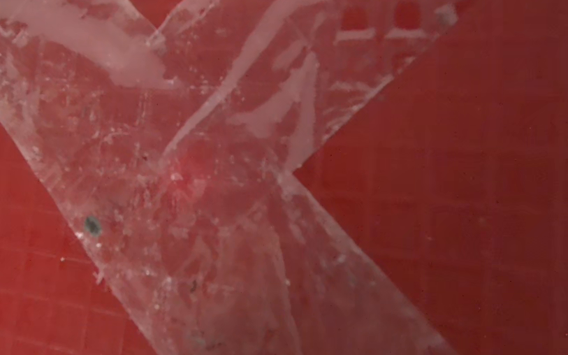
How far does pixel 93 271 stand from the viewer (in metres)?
0.102

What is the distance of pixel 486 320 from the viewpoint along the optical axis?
0.087m

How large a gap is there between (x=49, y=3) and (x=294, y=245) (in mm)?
89

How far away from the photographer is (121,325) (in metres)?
0.098

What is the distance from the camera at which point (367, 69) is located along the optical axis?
0.098 m

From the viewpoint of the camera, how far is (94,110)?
4.27 inches

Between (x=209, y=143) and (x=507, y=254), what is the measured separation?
0.188 ft

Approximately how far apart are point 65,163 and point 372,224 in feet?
0.235

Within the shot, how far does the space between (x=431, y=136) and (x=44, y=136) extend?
0.288ft

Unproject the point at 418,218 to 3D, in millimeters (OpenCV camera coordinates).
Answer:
(23, 7, 92)

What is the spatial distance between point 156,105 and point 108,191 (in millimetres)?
22

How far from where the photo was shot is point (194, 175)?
100 millimetres

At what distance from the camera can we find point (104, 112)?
10.8 cm

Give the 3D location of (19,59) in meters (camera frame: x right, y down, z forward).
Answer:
(-0.071, -0.030, 0.114)

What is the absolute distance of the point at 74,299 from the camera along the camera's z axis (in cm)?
10.2

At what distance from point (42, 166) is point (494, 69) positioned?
9.9cm

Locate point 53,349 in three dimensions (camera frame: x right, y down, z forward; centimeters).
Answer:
(-5.4, 3.7, 10.1)

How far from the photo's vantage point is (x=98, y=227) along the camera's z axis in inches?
4.02
